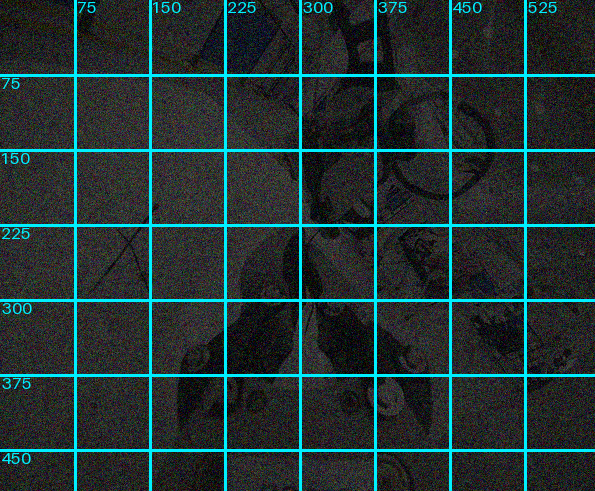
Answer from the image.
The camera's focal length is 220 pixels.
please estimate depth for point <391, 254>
The depth is 3.17 metres.
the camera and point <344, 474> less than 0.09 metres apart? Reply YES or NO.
YES
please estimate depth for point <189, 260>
0.26 metres, roughly.
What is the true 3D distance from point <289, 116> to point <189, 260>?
It comes to 4.99 metres.
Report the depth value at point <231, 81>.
It's 3.35 metres away.
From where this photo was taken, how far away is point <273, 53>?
It's about 3.62 metres away.
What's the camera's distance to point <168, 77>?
2.02 metres.
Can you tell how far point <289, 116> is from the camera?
Maybe 4.49 metres.
